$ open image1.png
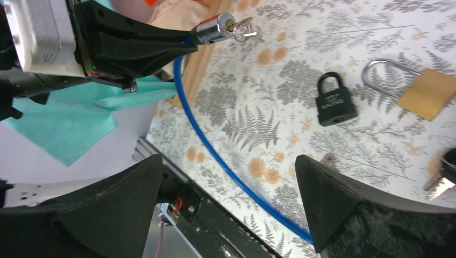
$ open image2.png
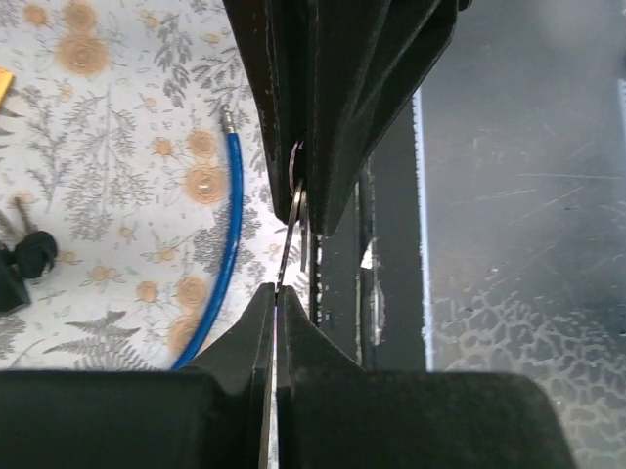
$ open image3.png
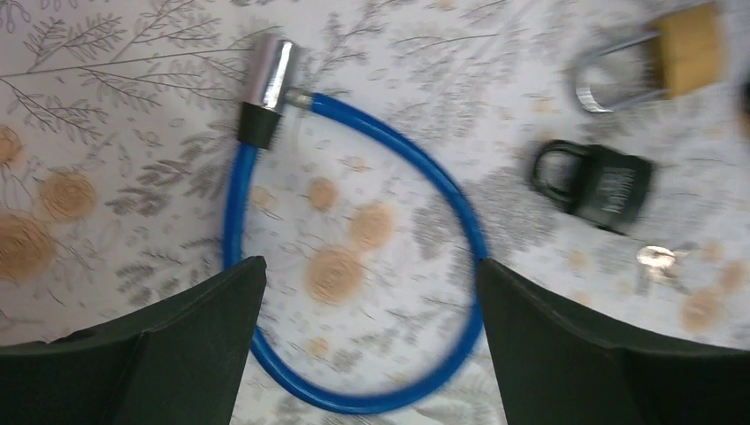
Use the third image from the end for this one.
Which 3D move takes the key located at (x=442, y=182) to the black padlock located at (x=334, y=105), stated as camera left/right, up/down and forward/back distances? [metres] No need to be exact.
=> left 0.10m, up 0.10m, forward 0.08m
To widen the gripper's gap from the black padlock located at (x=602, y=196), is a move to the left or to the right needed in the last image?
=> left
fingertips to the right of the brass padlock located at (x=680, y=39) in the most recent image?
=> no
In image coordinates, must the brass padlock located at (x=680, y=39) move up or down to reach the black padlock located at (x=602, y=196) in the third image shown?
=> down
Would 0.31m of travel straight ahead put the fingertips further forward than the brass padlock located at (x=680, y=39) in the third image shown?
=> yes
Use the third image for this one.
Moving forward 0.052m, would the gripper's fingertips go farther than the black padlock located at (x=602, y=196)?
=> no
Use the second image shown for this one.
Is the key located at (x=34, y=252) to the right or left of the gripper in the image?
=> left
